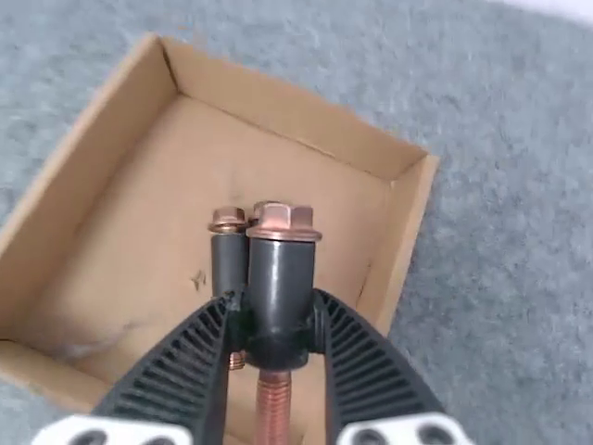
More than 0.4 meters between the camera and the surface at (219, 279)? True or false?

false

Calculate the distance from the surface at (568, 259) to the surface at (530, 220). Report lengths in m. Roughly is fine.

Approximately 0.03 meters.

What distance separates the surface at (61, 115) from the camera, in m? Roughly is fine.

0.24 meters.

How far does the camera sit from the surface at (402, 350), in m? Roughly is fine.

I'd estimate 0.21 meters.

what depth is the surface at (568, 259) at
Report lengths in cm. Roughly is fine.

The depth is 24 centimeters.

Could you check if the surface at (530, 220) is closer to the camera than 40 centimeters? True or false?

true

